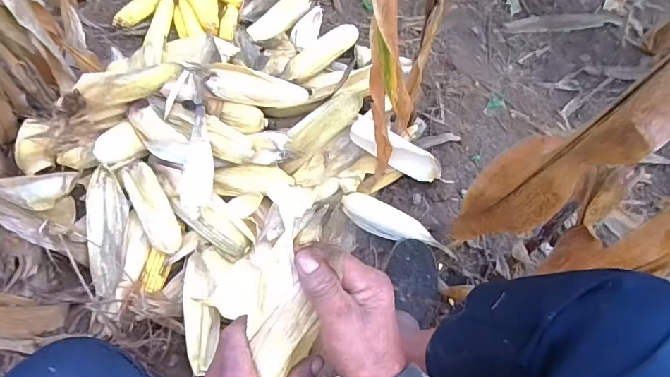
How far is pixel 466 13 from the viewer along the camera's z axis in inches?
51.57

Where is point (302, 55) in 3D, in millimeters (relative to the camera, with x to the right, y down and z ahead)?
(-79, -319, 1036)

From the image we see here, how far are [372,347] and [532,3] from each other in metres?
1.34

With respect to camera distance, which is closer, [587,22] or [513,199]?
[513,199]

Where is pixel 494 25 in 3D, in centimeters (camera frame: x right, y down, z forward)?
(48.2, -49.2, 130.4)

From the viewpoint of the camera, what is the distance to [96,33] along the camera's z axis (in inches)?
44.45

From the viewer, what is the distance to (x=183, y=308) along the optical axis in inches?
29.30

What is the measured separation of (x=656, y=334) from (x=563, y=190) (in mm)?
206

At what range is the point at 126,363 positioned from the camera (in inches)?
15.55

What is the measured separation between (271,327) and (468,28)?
117.5 cm

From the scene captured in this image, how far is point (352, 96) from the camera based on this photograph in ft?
2.98

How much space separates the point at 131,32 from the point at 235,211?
0.67 m

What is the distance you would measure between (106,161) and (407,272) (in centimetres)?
63.2

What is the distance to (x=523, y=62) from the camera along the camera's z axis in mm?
1239

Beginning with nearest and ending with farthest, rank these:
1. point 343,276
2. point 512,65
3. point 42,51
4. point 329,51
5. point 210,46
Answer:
point 343,276 → point 42,51 → point 210,46 → point 329,51 → point 512,65

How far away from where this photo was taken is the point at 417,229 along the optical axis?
0.85 meters

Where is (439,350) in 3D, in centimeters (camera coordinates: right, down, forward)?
(14.1, 21.9, 58.5)

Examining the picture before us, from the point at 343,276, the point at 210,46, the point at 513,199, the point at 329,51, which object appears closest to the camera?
the point at 343,276

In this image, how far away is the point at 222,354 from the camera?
0.38 meters

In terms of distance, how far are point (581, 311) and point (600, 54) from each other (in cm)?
106.1

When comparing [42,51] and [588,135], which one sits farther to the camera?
[42,51]

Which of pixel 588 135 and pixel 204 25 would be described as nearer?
pixel 588 135

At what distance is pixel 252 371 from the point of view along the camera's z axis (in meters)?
0.36
